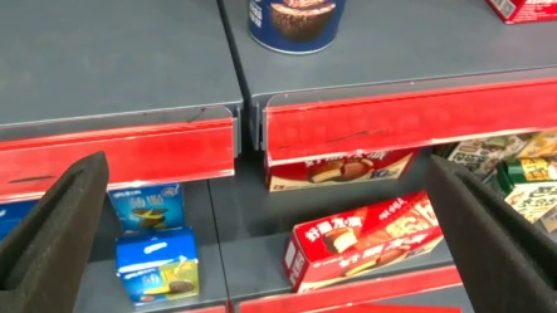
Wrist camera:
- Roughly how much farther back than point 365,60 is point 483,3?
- Around 58 mm, I think.
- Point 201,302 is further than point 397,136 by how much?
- 300 mm.
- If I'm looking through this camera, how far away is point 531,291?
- The camera is 81 mm from point 531,291.
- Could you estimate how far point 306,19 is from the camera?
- Close to 268 mm.
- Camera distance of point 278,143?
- Around 269 mm.
